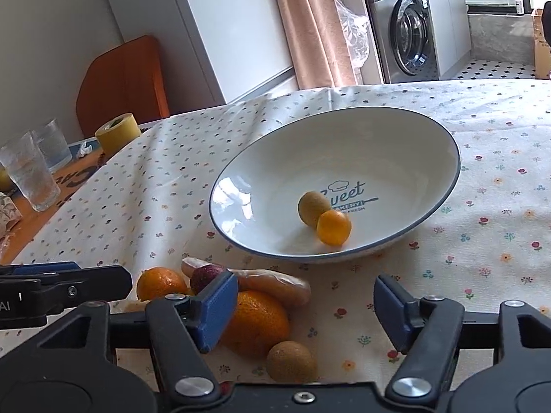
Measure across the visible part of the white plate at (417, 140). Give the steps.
True size: about 19.8 cm
Opposite edges: (208, 212), (460, 159)
Size in pixels = sqrt((460 - 208)^2 + (212 - 159)^2) = 258 px
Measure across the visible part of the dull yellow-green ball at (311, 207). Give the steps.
True size: about 2.5 cm
Opposite edges: (301, 220), (323, 195)
Size in pixels = sqrt((323 - 301)^2 + (220 - 195)^2) = 33 px
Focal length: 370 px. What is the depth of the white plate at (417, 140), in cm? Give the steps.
Distance from the camera = focal length * true size / size in pixels = 370 * 19.8 / 258 = 28.4 cm
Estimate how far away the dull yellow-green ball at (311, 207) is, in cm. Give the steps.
Distance from the camera = focal length * true size / size in pixels = 370 * 2.5 / 33 = 28.0 cm
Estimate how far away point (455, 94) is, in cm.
43.3
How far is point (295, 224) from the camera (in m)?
0.30
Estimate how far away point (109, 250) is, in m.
0.35
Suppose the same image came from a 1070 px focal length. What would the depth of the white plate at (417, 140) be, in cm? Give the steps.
Distance from the camera = focal length * true size / size in pixels = 1070 * 19.8 / 258 = 82.1 cm
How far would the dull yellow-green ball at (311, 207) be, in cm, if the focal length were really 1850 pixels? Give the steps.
Distance from the camera = focal length * true size / size in pixels = 1850 * 2.5 / 33 = 140.2 cm
